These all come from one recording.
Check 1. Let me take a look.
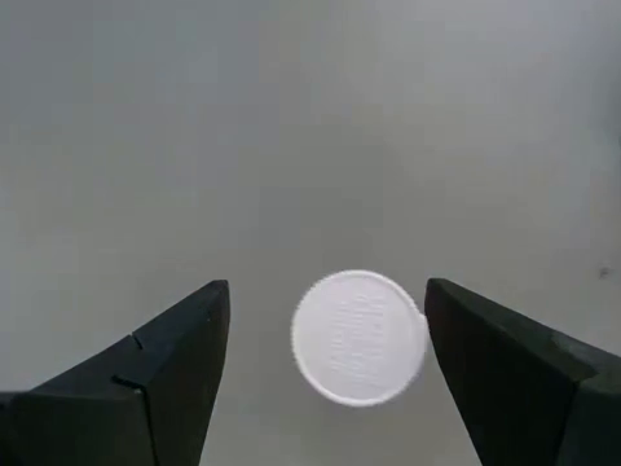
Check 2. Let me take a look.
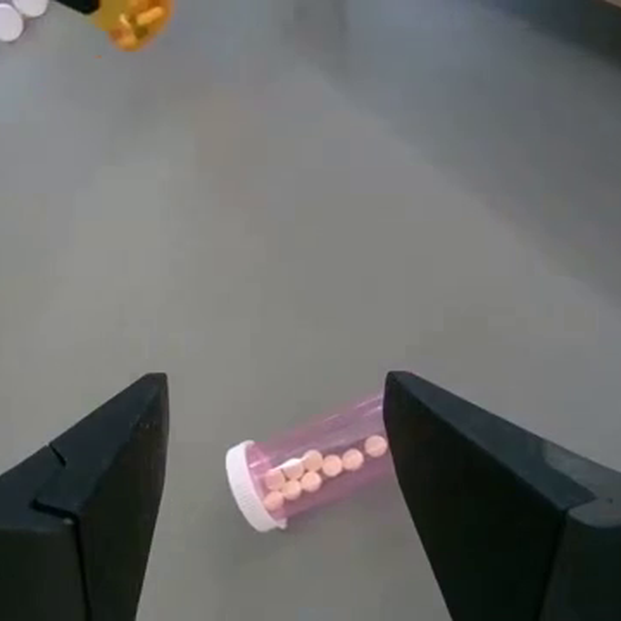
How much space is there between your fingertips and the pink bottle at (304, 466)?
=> The fingertips are 68 mm from the pink bottle at (304, 466).
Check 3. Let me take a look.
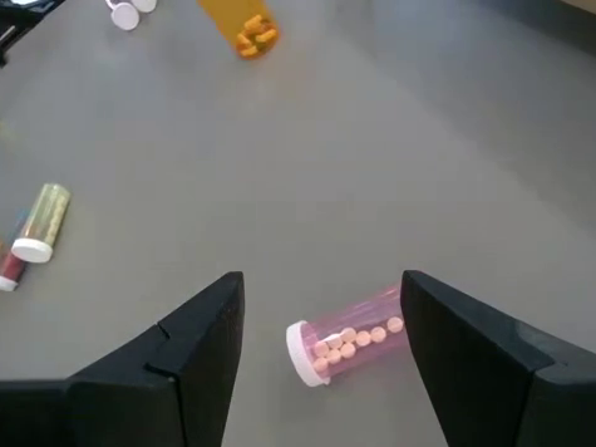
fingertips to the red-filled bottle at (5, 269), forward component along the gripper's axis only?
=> 195 mm along the approach axis.
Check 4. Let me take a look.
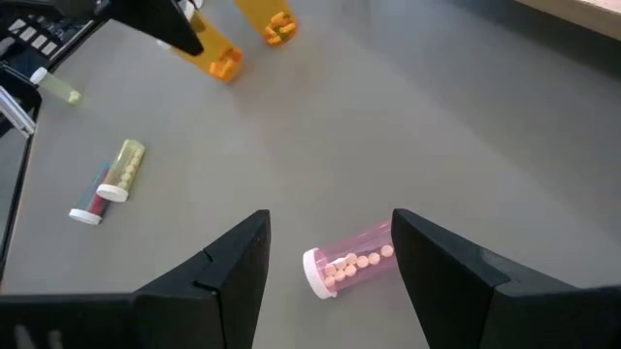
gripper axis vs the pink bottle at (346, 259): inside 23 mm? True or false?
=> false
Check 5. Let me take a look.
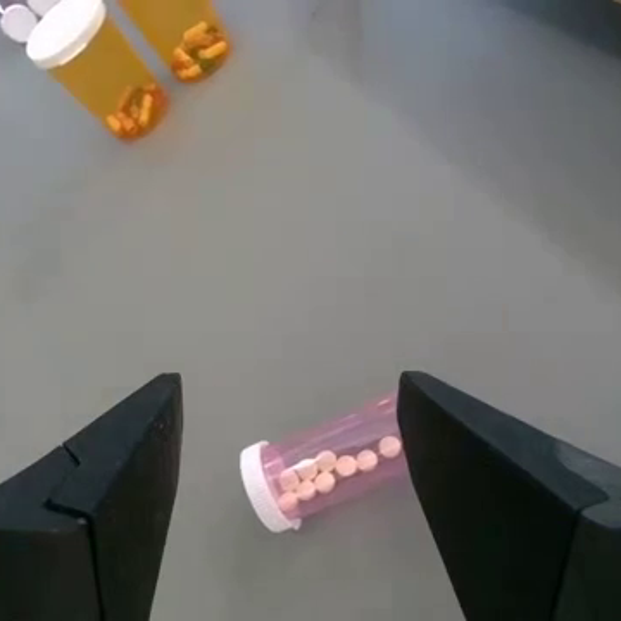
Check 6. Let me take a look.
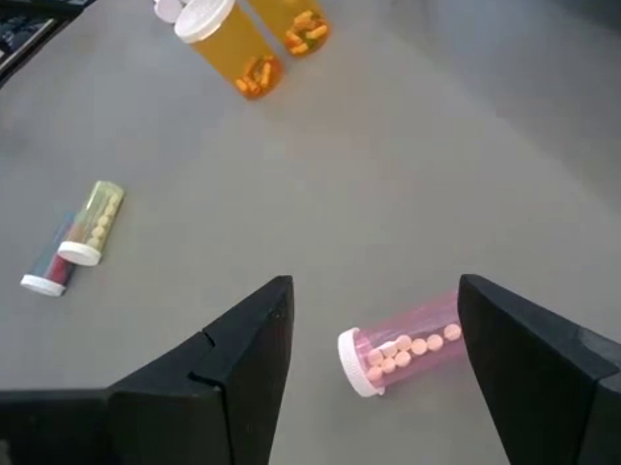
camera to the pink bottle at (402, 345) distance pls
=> Roughly 170 mm from the viewpoint.
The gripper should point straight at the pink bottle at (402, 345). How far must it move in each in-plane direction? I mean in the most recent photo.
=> 11 mm right and 49 mm down should do it.
